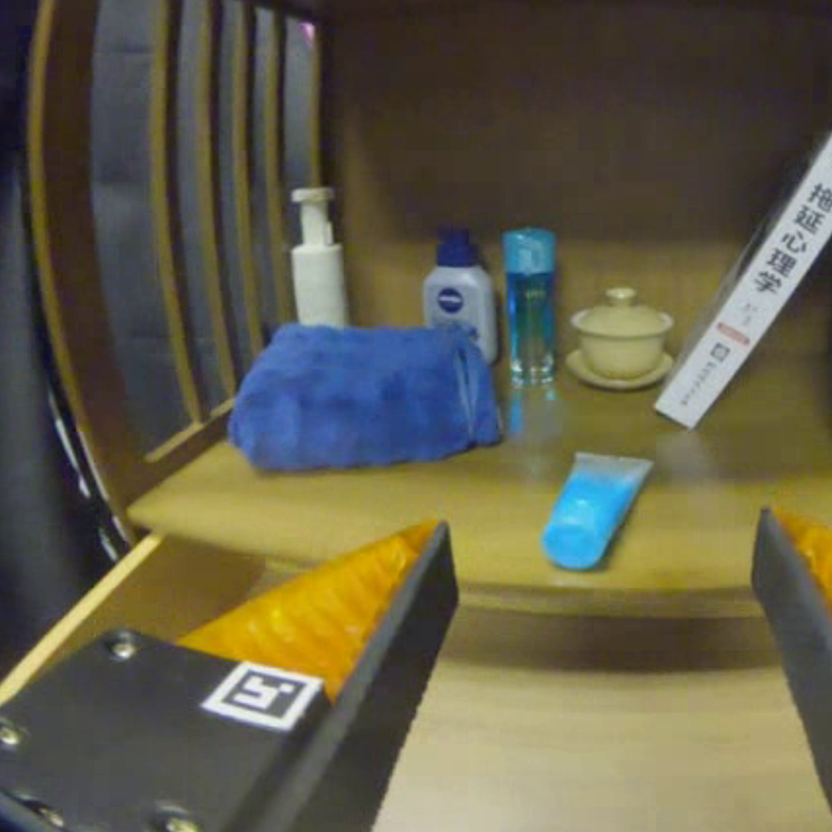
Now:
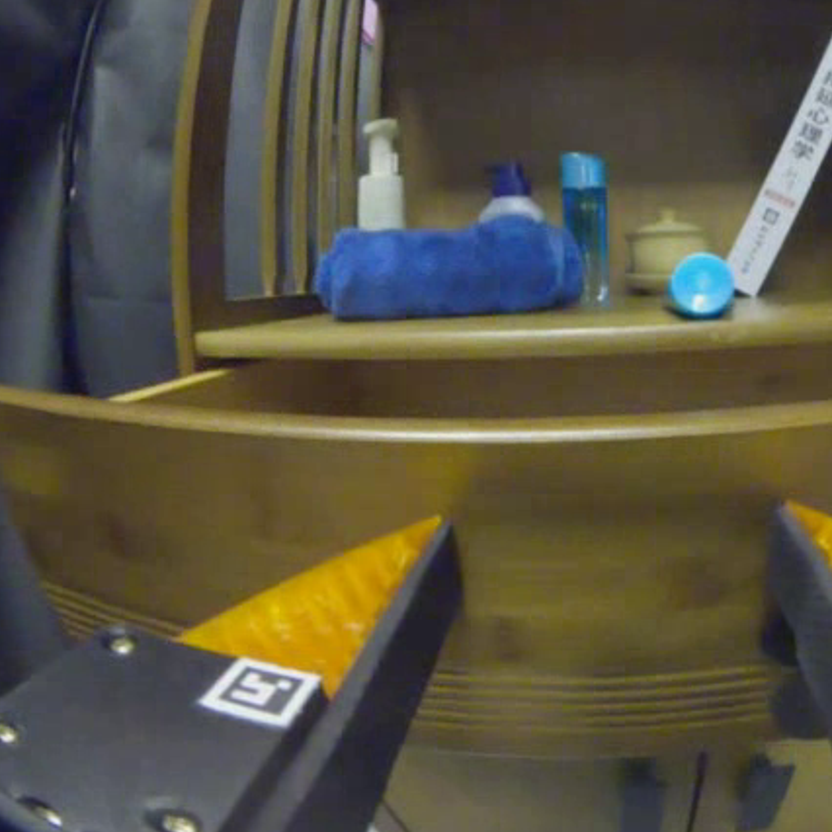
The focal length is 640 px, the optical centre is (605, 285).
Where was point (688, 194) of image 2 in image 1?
[660, 256]
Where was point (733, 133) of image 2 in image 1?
[725, 182]
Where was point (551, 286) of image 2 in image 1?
[463, 438]
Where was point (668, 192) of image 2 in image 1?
[639, 252]
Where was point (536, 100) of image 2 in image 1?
[499, 131]
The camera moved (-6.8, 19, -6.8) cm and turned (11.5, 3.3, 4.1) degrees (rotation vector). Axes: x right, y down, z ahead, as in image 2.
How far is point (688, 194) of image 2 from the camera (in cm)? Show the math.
In image 1: (660, 256)
Lens distortion: too large to triangulate
Depth by eye ≈ 64.1 cm
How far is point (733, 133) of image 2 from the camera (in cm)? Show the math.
In image 1: (725, 182)
Lens distortion: too large to triangulate
Depth by eye ≈ 64.4 cm
